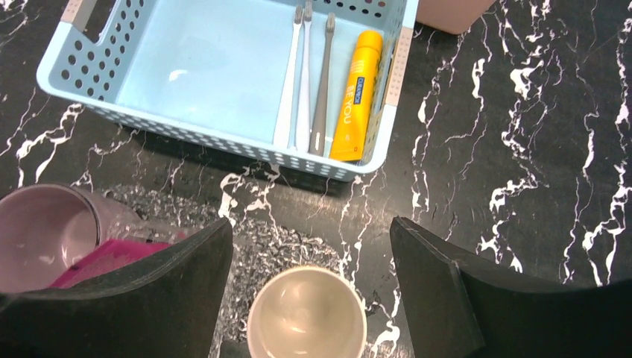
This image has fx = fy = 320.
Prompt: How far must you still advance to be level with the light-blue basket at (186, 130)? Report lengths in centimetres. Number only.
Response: 12.3

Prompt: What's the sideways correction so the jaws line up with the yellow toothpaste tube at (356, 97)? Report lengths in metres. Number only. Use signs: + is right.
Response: +0.051

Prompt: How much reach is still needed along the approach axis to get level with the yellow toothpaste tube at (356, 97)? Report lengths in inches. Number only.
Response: 7.7

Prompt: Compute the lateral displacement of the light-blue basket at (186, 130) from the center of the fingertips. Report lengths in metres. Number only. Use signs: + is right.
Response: -0.098

